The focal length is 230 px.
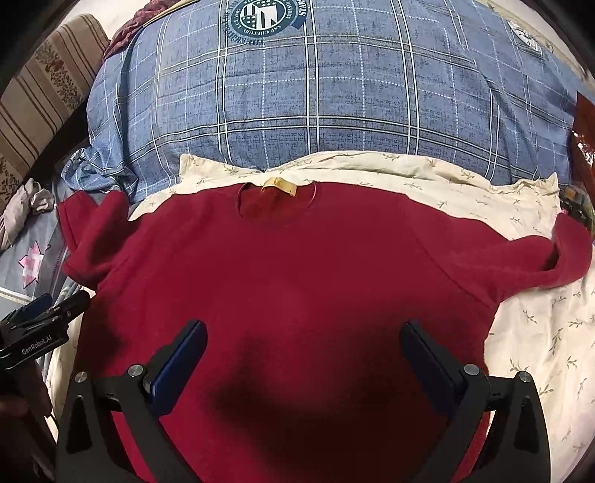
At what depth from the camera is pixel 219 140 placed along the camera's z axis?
0.336 m

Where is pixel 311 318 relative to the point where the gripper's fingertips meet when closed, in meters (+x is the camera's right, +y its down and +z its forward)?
(0.006, 0.006, 0.021)

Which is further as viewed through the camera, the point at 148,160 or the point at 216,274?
the point at 148,160

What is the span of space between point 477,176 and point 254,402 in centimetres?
41.9

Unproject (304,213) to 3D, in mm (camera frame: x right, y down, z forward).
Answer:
(3, -44, 243)

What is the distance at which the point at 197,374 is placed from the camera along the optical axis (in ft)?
0.425

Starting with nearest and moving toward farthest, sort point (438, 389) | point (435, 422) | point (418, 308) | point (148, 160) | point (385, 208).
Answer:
point (438, 389) → point (435, 422) → point (418, 308) → point (385, 208) → point (148, 160)

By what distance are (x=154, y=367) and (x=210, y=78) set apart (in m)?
0.429

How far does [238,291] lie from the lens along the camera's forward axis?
6.77 inches

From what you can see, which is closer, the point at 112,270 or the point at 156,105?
the point at 112,270

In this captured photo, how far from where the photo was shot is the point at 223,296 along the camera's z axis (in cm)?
16.9

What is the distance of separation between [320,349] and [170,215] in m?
0.237

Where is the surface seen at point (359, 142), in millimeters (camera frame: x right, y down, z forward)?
(89, -172, 314)

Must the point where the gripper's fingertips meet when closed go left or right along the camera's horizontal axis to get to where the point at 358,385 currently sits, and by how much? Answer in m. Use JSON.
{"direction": "right", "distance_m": 0.032}

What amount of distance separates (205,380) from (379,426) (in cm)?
11.3

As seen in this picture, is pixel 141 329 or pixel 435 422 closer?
pixel 435 422

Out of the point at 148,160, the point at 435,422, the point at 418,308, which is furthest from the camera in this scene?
the point at 148,160

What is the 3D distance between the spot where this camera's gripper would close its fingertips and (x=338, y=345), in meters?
0.031

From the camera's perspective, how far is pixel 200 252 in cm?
20.8

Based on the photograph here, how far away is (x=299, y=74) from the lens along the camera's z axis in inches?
10.97

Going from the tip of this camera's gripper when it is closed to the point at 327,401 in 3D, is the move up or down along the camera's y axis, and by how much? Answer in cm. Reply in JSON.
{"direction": "down", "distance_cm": 4.9}

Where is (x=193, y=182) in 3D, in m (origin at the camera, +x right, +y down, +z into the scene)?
(-0.183, -0.121, 0.343)

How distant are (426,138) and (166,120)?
45.8 centimetres

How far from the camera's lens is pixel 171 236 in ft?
0.736

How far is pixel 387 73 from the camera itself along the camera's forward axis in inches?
9.98

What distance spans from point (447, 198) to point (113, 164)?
627 millimetres

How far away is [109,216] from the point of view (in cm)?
21.4
